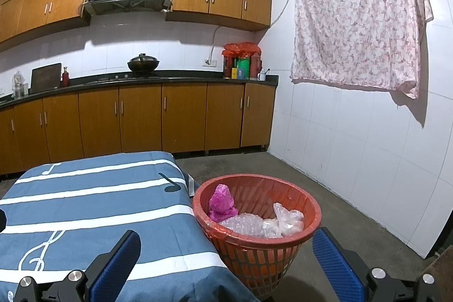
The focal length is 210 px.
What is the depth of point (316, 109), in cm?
159.5
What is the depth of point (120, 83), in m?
1.45
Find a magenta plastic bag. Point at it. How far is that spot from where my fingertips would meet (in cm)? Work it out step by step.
Where the fingertips would meet: at (230, 229), depth ≈ 12.9 cm
Magenta plastic bag: at (221, 202), depth ≈ 44.2 cm
Forward = object depth − fingertip depth = 44.2 − 12.9 = 31.3 cm
Right of the fingertips ≈ -1.6 cm
Down from the fingertips ≈ 2.8 cm
Straight-line distance = √(forward² + right² + down²) = √(31.3² + (-1.6)² + 2.8²) = 31.5 cm
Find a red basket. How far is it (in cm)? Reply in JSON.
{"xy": [260, 261], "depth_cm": 35.5}
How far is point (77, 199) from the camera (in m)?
0.38
